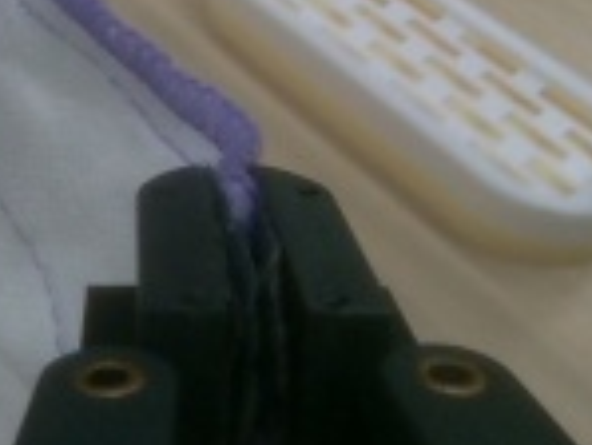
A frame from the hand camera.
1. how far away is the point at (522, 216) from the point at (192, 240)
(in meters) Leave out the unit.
0.171
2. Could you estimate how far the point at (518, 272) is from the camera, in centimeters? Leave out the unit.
25.8
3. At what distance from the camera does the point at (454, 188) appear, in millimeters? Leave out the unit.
254
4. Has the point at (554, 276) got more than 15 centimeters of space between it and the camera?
Yes
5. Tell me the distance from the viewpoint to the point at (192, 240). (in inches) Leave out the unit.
3.4
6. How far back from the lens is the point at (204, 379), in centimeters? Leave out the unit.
7.7
